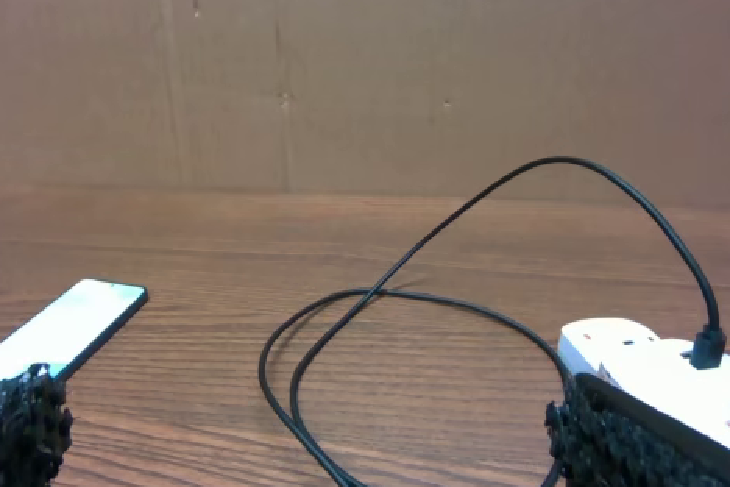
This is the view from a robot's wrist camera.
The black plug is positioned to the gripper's right.
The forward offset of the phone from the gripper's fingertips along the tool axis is 24.4 centimeters.
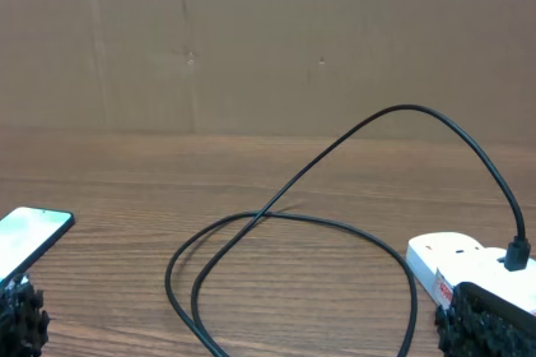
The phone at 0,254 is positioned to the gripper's left.
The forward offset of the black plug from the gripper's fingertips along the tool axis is 15.1 centimeters.
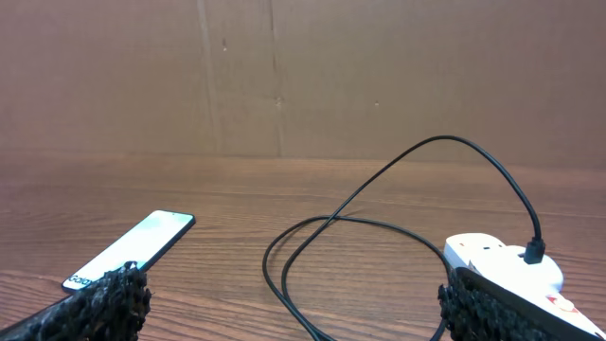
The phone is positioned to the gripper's left.
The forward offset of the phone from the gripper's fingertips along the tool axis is 26.7 centimeters.
